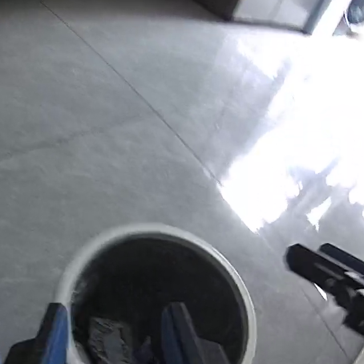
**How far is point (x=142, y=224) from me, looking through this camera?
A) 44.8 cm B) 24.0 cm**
A

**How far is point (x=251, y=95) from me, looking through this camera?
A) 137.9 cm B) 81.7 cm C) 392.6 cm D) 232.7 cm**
A

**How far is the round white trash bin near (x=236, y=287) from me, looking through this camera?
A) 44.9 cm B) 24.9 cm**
A

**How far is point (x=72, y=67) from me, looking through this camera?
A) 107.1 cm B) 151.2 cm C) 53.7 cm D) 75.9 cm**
A

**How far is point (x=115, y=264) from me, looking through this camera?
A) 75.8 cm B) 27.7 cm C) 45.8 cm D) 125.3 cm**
C

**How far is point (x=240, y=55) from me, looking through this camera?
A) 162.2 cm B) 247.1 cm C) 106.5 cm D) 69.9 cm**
A

